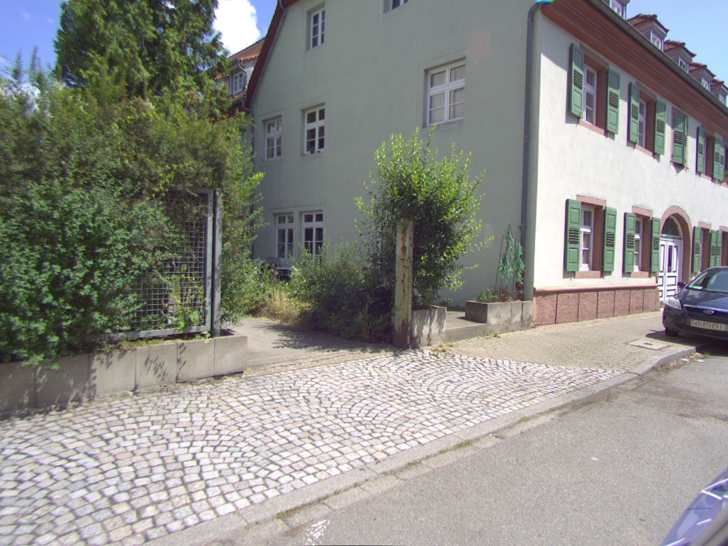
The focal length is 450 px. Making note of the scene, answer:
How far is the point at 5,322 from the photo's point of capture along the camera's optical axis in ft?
11.7

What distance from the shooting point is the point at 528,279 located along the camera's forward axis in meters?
9.62

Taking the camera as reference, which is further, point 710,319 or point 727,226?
point 727,226

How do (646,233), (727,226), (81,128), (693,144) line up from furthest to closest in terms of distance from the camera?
(727,226)
(693,144)
(646,233)
(81,128)

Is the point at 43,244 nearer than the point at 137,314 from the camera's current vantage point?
Yes

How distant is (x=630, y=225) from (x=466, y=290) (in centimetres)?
530

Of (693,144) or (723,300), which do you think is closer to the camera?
(723,300)

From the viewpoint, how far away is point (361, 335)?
24.6 feet

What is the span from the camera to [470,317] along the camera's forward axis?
8.76 metres

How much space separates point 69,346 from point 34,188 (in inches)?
57.5

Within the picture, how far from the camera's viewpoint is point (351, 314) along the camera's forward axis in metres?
7.63

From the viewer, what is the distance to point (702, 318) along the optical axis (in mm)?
8475

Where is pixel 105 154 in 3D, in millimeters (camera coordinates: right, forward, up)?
(-2446, 4206, 1079)

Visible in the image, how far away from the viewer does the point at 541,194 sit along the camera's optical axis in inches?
377

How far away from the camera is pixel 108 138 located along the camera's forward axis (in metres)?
4.25

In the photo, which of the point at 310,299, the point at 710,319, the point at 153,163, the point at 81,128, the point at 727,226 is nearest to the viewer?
the point at 81,128

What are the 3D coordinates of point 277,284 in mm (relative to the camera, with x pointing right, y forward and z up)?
(-2148, 11124, -277)

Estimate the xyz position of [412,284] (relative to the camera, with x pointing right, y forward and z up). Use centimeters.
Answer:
(74, 700, -17)

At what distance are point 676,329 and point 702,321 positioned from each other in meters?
0.85

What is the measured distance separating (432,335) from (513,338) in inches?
70.3

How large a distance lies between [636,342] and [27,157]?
9049 millimetres

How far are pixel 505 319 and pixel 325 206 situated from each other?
23.4 ft

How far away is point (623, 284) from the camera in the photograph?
12.2 meters
